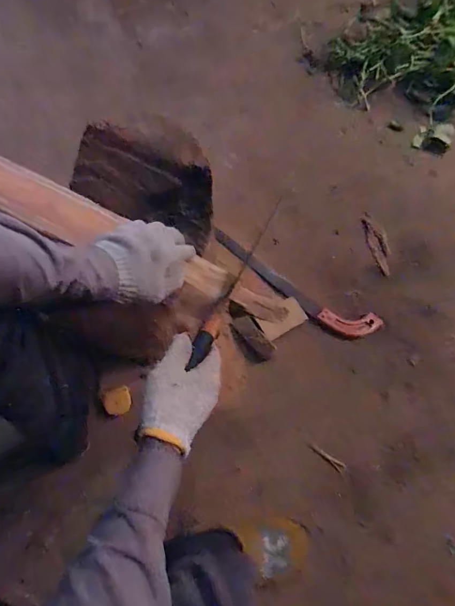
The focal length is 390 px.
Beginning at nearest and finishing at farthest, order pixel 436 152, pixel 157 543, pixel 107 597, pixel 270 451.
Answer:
pixel 107 597 < pixel 157 543 < pixel 270 451 < pixel 436 152

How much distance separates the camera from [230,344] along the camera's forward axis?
35.03 inches

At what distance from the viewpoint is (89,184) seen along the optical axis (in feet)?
2.22

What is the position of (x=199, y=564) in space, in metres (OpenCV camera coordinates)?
(-0.045, 0.418, 0.608)

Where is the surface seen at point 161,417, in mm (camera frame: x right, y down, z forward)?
(-68, 119, 394)

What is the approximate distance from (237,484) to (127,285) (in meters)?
0.54

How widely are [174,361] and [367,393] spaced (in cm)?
59.2

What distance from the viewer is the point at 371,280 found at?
1006 mm

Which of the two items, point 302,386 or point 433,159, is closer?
point 302,386

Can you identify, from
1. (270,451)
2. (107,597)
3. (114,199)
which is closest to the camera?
(107,597)

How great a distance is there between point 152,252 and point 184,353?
14.9 centimetres

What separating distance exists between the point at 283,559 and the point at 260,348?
0.41m

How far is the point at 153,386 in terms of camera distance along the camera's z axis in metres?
0.41

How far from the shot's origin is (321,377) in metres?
0.91

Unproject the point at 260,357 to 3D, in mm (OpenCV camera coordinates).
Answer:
(77, 128, 901)

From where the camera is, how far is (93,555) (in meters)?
0.31

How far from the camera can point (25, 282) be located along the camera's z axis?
37.2cm

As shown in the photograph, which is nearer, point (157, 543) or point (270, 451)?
point (157, 543)

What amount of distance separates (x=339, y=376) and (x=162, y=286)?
54.9cm

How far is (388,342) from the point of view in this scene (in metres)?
0.93

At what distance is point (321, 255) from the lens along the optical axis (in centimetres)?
101.6

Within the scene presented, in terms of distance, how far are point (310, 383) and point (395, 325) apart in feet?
0.86

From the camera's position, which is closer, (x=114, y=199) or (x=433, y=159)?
(x=114, y=199)
